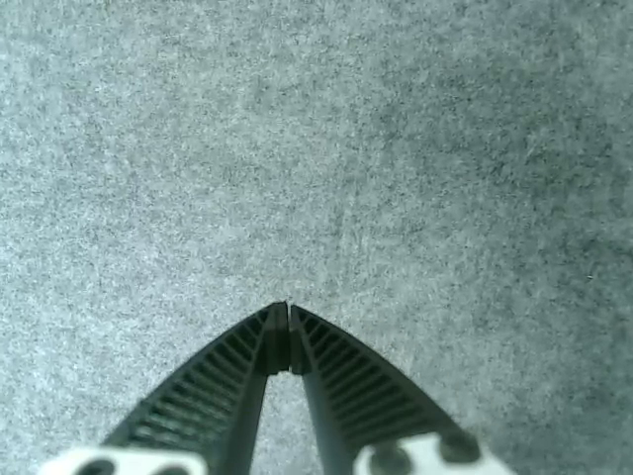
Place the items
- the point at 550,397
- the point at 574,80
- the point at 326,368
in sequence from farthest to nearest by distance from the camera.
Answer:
the point at 550,397
the point at 574,80
the point at 326,368

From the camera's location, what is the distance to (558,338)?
0.806 feet

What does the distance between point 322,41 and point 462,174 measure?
10.3cm

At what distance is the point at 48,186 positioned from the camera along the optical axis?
10.42 inches

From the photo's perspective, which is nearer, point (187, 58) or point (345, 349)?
point (345, 349)

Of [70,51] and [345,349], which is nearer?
[345,349]

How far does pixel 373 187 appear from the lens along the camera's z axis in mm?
245

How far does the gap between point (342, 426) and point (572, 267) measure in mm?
205

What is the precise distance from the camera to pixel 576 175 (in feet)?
0.768

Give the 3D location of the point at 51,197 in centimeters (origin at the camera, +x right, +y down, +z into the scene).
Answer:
(-15.5, -2.5, 26.5)

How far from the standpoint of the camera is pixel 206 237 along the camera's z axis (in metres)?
0.259

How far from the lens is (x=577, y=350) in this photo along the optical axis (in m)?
0.246

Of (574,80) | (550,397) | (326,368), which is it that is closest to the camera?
(326,368)

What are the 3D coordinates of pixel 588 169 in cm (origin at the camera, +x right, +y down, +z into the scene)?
(14.2, -3.6, 23.3)

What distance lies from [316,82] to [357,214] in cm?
7.4

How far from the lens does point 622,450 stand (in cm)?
25.0

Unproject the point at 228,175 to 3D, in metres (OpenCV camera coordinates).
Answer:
(-0.049, -0.036, 0.253)

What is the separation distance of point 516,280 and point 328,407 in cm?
18.7

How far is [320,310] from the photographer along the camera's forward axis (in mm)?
258

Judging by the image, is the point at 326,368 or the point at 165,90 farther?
the point at 165,90

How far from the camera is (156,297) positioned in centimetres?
26.7

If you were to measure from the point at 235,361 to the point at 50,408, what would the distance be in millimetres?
245

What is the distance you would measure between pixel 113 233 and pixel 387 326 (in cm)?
16.9
